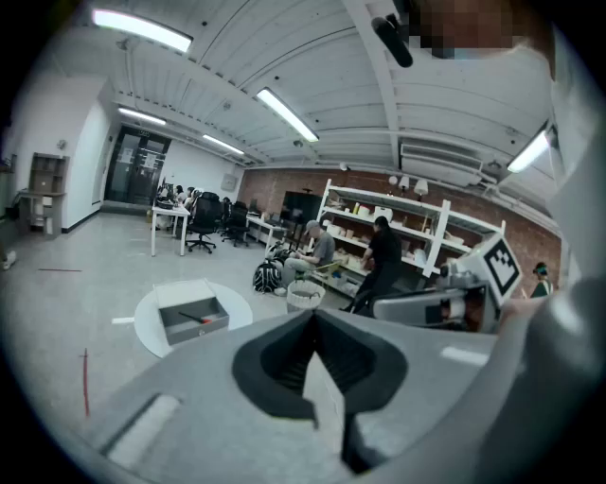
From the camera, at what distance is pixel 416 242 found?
2288 millimetres

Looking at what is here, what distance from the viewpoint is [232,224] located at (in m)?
3.711

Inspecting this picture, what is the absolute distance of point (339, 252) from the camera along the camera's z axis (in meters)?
2.573

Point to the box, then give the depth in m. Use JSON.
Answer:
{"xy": [193, 319], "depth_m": 0.442}

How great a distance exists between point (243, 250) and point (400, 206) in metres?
3.464

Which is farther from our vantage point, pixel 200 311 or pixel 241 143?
pixel 241 143

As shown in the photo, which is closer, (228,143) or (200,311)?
(200,311)

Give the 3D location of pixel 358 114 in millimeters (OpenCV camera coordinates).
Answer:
(785, -1956, 1724)

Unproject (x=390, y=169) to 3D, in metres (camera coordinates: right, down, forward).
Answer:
(1.697, -1.457, 2.519)

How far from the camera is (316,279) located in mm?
2821

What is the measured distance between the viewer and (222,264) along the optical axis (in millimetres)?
2345

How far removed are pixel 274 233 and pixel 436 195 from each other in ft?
13.162

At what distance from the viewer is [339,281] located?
2430 mm

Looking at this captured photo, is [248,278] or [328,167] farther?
[328,167]

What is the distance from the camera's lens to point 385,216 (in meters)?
2.152

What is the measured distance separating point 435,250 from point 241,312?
8.043 feet

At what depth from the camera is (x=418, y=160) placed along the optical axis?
5.813 feet

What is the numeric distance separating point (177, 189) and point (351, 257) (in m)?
4.967
